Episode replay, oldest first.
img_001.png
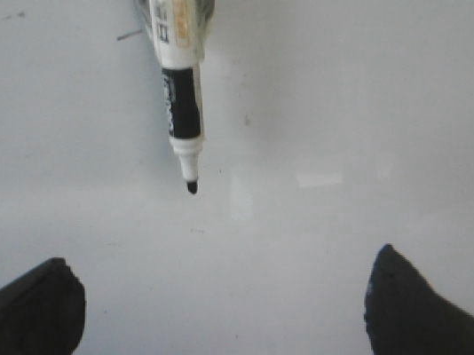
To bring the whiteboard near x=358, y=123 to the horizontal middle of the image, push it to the left.
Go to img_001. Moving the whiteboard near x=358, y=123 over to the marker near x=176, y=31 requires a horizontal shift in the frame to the left.
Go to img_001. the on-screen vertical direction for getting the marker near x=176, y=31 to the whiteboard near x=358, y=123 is down
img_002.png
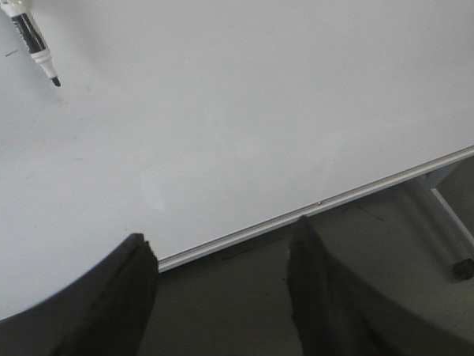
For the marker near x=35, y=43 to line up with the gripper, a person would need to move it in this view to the right.
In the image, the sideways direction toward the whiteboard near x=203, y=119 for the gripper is left.
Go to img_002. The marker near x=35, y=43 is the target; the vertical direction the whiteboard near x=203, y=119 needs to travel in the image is up.
